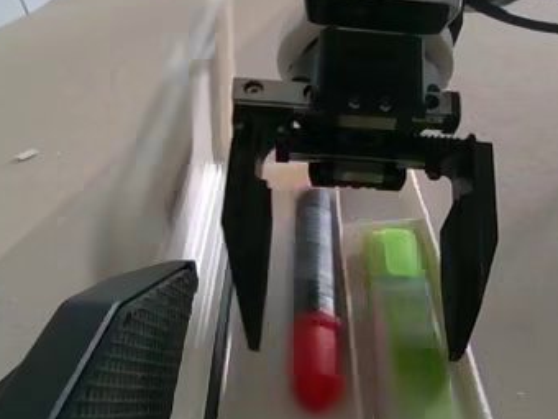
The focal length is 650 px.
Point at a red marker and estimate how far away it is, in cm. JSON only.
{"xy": [315, 324], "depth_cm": 22.4}
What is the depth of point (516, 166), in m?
0.34
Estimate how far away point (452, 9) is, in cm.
16.3
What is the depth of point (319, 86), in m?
0.20
